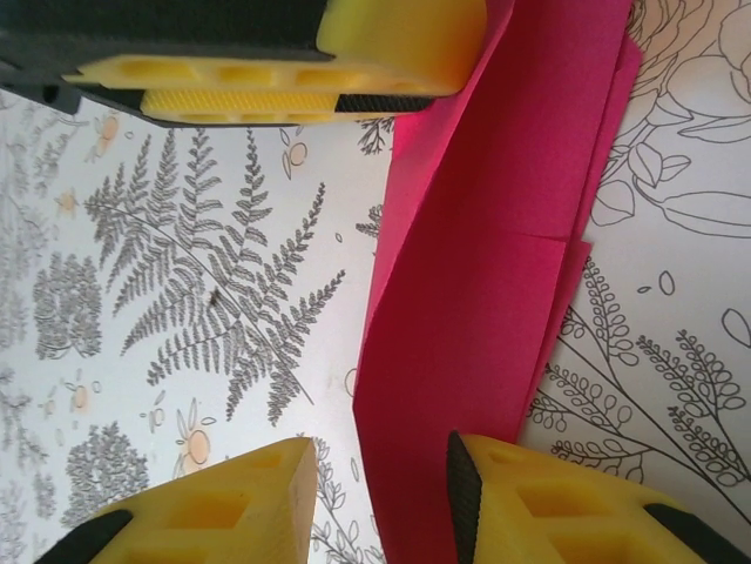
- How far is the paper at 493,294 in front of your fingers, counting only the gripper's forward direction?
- roughly 18mm
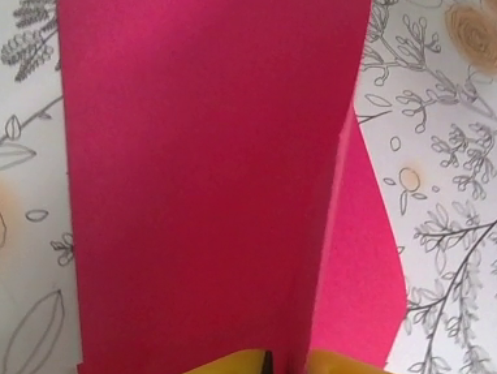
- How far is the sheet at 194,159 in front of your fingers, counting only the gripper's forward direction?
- roughly 56mm
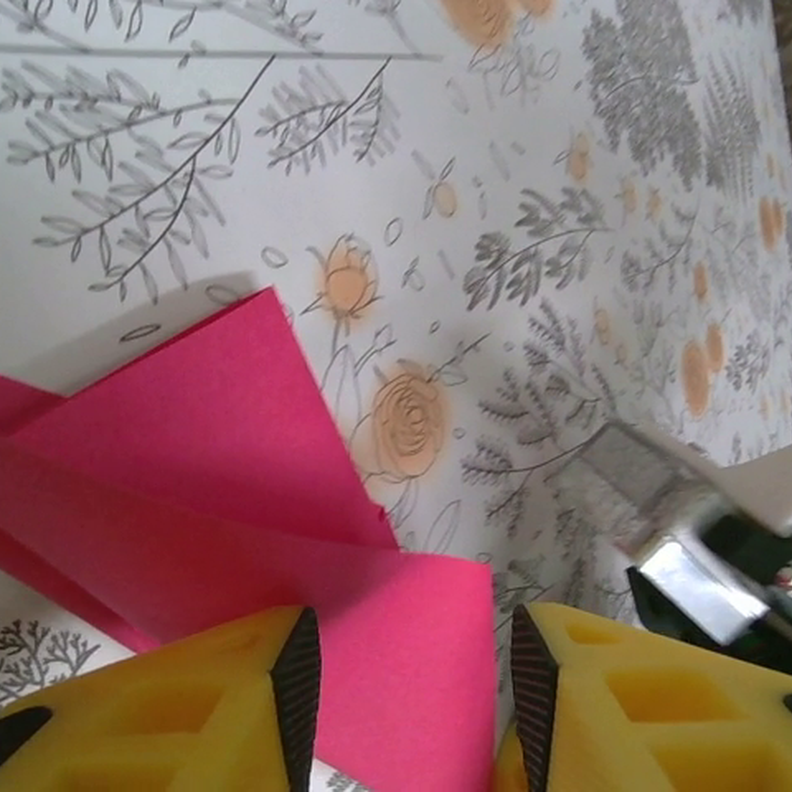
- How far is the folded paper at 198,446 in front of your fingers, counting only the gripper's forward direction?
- roughly 35mm
